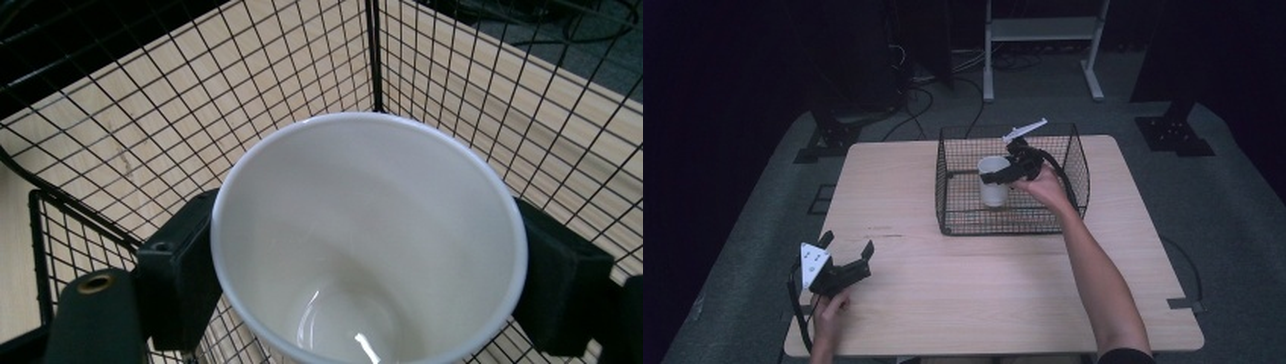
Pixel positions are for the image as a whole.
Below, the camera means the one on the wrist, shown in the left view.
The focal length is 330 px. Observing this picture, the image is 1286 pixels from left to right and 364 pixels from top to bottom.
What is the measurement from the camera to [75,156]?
31.8cm

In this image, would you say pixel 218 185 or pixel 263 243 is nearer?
pixel 263 243

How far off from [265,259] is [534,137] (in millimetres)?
222

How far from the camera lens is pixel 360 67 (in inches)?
12.02

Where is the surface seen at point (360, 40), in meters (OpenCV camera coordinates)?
(0.039, -0.141, 0.328)

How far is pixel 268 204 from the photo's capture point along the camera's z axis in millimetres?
89

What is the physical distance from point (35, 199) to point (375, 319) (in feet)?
0.525

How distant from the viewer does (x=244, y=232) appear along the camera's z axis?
0.082m

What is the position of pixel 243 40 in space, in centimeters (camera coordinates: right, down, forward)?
(-8.8, -16.1, 37.3)

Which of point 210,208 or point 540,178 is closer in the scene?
point 210,208

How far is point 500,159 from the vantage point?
22.4cm

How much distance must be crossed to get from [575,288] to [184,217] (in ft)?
0.256

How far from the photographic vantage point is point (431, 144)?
0.267ft

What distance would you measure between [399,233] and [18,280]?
30.0 cm

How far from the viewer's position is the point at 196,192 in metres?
0.266

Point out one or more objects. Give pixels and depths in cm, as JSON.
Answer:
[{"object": "cup", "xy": [369, 243], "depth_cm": 10.9}]

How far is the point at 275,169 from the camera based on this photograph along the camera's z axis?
0.087 m
